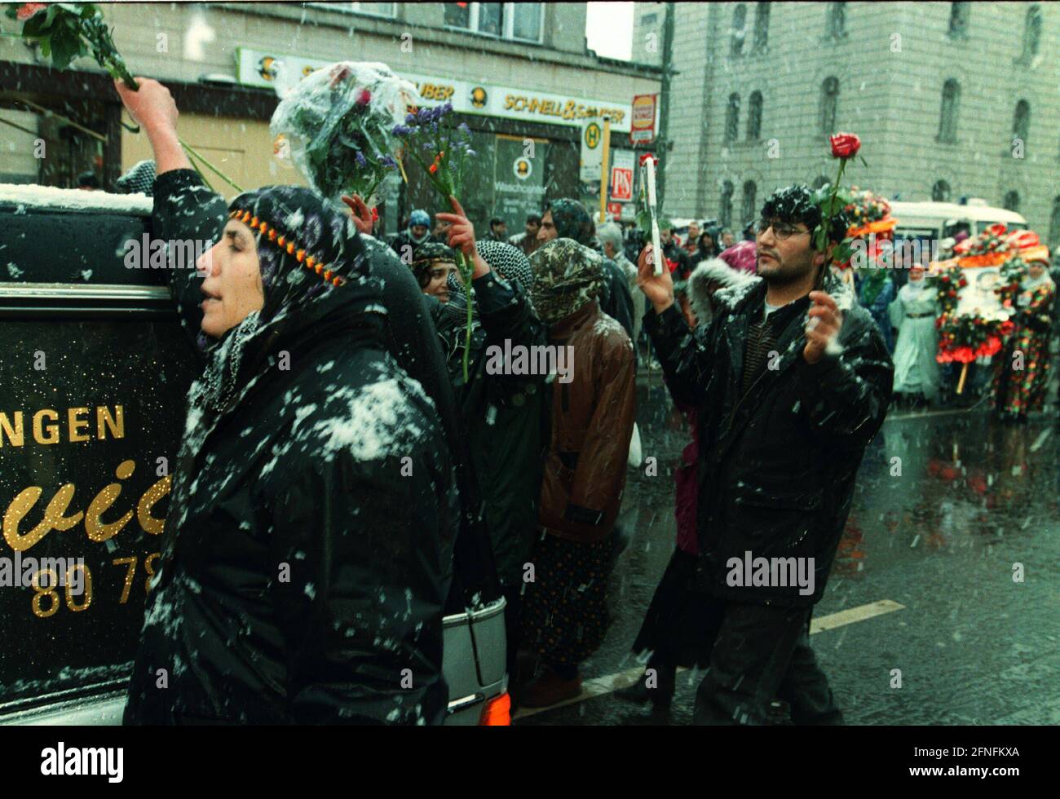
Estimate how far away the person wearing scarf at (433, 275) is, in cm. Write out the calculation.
Endpoints: (440, 242), (440, 302)
Physical size ≈ 26.5 cm
Apparent size = 302 − 242 = 60 px
Focal length ≈ 1080 px
Depth = focal length × physical size ÷ apparent size = 1080 × 26.5 ÷ 60 = 477.0 cm
